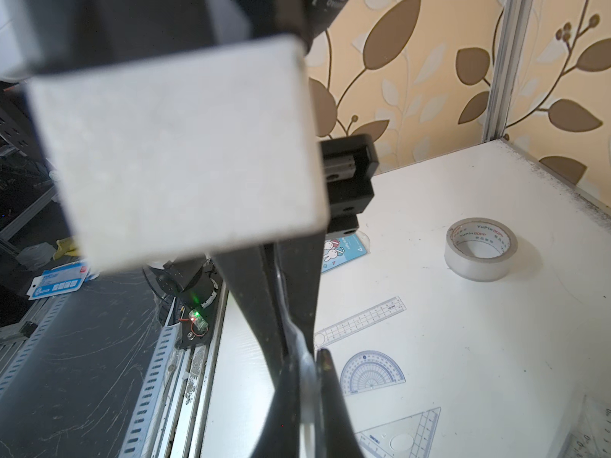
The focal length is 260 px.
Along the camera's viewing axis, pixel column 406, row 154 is 741 millimetres out.
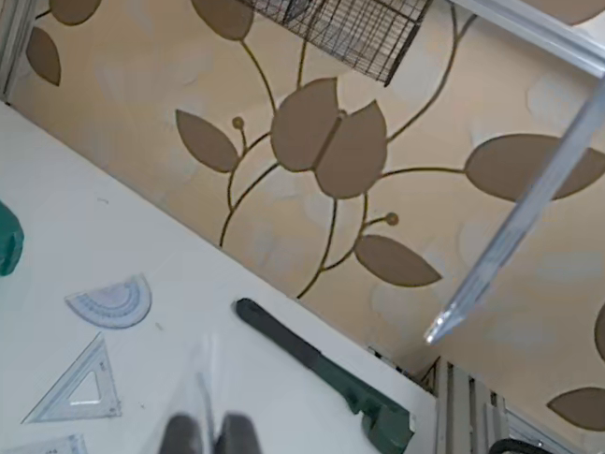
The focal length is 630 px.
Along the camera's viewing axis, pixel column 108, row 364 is 614 millimetres out.
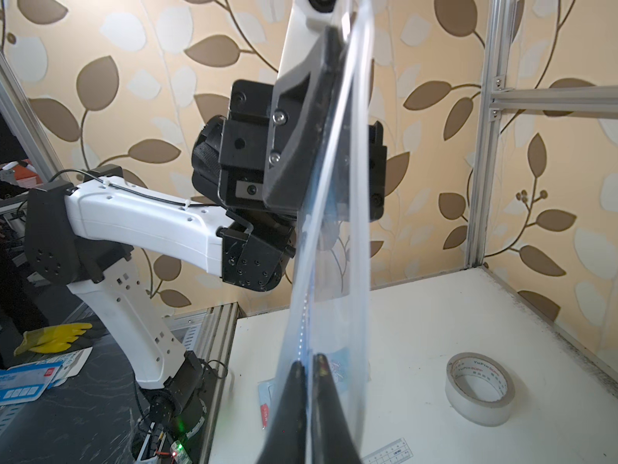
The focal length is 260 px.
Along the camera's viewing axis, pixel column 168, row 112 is 575 millimetres out.
